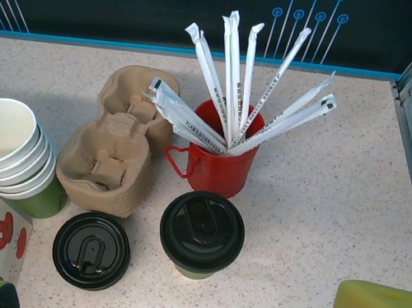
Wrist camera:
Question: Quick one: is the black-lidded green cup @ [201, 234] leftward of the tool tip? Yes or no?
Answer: no

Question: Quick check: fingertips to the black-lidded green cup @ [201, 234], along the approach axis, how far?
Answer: 199 millimetres.

